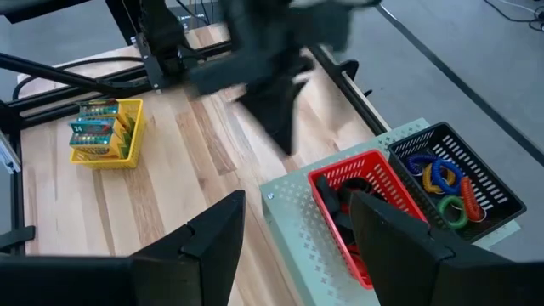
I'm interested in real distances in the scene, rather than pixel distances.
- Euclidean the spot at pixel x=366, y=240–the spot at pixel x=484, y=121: 215 cm.
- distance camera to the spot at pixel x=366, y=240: 9 cm.
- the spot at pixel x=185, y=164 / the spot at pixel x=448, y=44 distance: 235 cm.
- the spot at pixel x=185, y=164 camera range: 58 cm.
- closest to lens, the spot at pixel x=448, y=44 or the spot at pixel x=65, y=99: The spot at pixel x=65, y=99.
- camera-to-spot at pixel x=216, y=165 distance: 59 cm.
